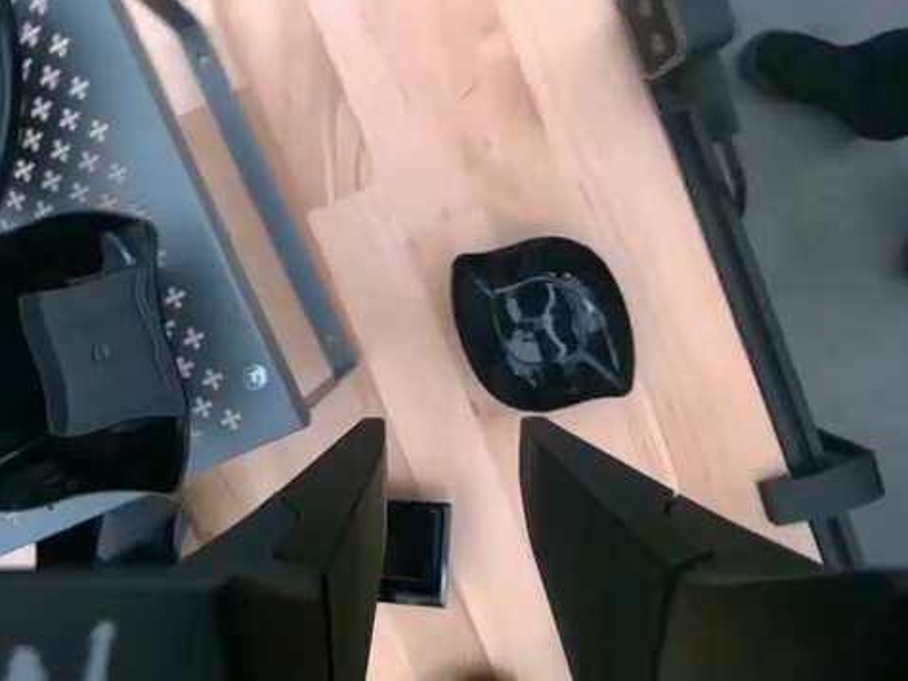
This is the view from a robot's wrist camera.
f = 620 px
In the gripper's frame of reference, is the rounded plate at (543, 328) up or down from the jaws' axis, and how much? 4.9 centimetres down.
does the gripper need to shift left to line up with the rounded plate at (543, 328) Nope.
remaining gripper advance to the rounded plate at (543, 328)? 21.5 centimetres.
